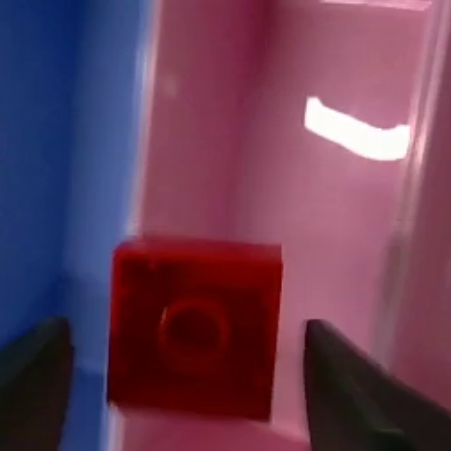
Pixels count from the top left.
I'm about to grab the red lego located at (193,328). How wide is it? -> I'd estimate 3.3 cm.
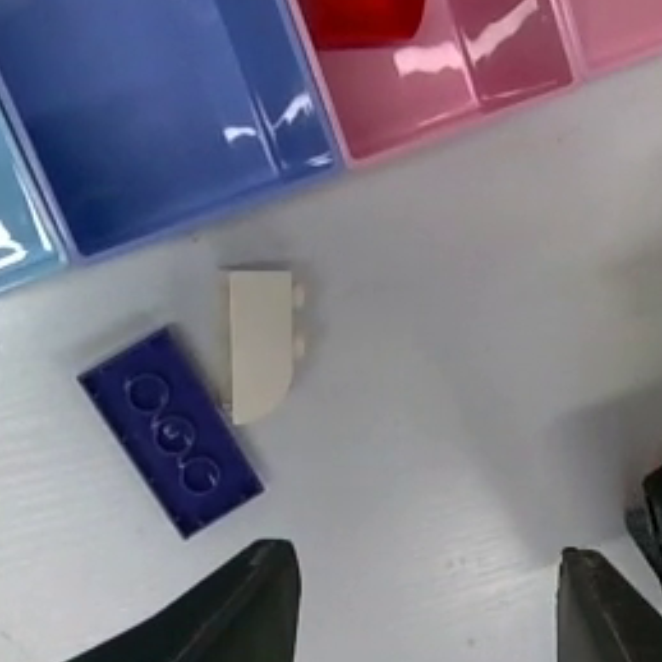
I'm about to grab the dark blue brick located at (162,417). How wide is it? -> I'd estimate 3.2 cm.
